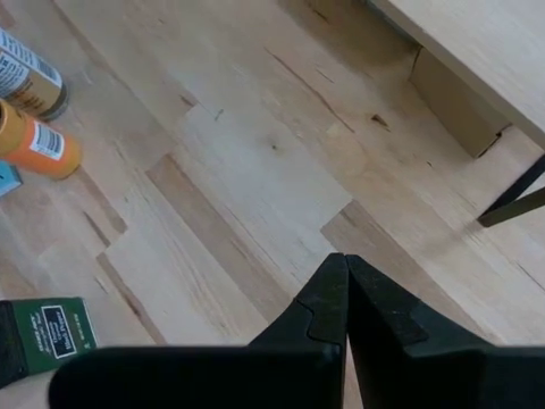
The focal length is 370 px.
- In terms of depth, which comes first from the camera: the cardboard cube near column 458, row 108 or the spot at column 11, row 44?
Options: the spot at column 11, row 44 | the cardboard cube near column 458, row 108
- the cardboard cube near column 458, row 108
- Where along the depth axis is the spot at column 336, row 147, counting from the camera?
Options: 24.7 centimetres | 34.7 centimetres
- 34.7 centimetres
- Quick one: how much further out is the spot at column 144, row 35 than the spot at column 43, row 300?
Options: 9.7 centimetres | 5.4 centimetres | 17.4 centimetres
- 9.7 centimetres
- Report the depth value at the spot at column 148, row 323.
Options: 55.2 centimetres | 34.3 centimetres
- 34.3 centimetres
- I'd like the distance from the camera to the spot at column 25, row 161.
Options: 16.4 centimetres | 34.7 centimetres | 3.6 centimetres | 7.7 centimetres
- 34.7 centimetres
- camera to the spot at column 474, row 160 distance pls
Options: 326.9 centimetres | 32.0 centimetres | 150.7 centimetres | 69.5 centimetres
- 32.0 centimetres
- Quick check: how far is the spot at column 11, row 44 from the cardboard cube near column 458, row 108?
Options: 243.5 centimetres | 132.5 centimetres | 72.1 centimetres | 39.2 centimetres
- 39.2 centimetres
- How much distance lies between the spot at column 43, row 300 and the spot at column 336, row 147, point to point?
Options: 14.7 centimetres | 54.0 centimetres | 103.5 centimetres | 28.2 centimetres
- 28.2 centimetres
